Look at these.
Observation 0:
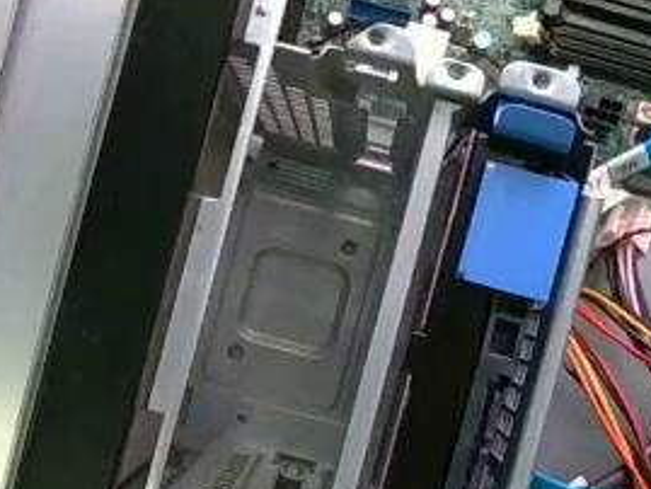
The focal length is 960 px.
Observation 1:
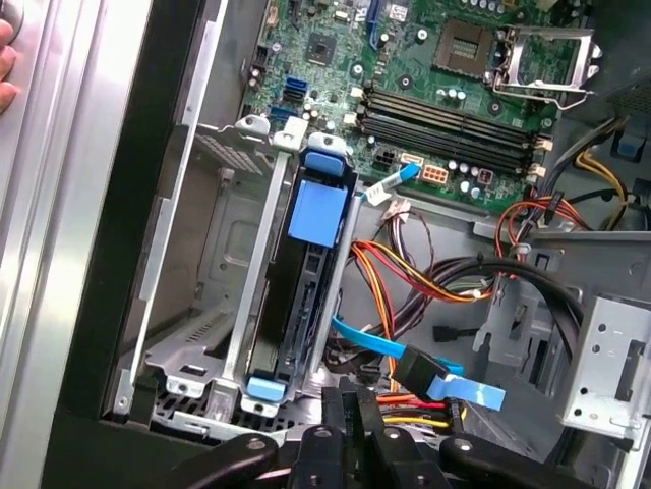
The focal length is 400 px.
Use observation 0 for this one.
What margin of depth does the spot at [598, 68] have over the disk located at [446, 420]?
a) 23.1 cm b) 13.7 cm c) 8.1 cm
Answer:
b) 13.7 cm
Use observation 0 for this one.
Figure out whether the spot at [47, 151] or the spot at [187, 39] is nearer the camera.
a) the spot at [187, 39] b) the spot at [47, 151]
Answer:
a) the spot at [187, 39]
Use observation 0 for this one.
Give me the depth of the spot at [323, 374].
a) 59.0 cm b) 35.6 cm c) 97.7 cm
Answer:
b) 35.6 cm
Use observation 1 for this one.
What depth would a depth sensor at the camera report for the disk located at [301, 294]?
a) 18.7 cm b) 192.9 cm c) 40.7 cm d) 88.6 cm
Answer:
a) 18.7 cm
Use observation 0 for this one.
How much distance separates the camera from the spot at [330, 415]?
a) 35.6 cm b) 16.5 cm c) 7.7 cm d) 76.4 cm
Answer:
a) 35.6 cm
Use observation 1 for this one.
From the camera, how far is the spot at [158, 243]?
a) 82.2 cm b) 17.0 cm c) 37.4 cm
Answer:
b) 17.0 cm
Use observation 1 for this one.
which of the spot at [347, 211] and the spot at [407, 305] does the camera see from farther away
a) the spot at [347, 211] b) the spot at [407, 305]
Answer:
b) the spot at [407, 305]
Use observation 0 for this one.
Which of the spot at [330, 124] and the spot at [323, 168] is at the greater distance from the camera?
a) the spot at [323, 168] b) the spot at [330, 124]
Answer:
a) the spot at [323, 168]
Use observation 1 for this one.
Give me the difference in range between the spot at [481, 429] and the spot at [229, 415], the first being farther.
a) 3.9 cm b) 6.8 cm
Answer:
b) 6.8 cm
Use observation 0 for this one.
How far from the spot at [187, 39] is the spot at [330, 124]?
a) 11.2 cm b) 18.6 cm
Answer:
a) 11.2 cm
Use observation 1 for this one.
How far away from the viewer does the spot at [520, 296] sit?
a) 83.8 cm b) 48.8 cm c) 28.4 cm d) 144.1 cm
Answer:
c) 28.4 cm
